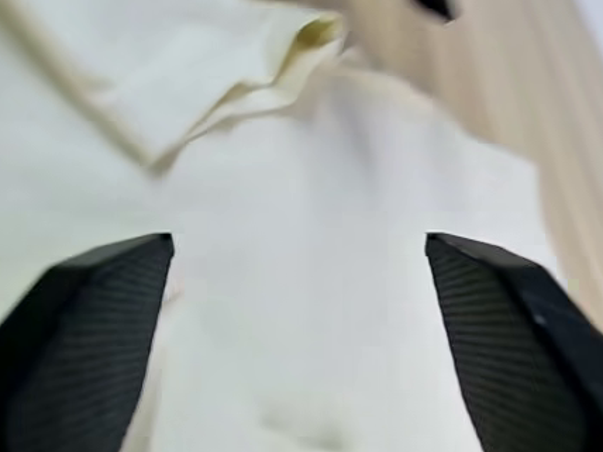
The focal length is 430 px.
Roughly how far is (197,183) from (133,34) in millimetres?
69

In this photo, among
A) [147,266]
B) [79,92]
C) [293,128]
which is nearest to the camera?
[147,266]

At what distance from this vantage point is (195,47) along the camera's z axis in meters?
0.188

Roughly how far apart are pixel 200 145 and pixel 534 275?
13.1 cm

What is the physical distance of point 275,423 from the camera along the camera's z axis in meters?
0.142

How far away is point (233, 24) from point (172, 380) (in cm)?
17.3

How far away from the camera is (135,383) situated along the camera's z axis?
85mm

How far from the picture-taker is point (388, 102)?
11.68 inches

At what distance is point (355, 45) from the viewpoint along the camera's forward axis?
300mm

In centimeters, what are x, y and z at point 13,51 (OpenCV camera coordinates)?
(-9.6, -5.8, 13.3)

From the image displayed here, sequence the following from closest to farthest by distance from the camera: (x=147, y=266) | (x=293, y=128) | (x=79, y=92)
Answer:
1. (x=147, y=266)
2. (x=79, y=92)
3. (x=293, y=128)

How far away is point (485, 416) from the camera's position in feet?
0.260

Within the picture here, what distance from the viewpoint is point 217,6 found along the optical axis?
21.1 centimetres

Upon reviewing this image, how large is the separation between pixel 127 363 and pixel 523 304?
6.9 cm

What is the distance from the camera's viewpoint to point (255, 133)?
195mm

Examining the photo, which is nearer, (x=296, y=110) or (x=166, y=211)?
(x=166, y=211)

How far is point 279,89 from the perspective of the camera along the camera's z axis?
21.9 cm

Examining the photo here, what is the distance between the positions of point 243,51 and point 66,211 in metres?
0.125

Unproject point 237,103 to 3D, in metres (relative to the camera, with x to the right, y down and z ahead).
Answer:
(-0.029, -0.056, 0.193)

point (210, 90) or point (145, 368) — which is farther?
point (210, 90)

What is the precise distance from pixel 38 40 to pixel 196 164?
6.8 centimetres

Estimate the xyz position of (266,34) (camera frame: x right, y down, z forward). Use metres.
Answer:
(-0.019, -0.103, 0.226)

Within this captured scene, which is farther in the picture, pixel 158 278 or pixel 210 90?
pixel 210 90
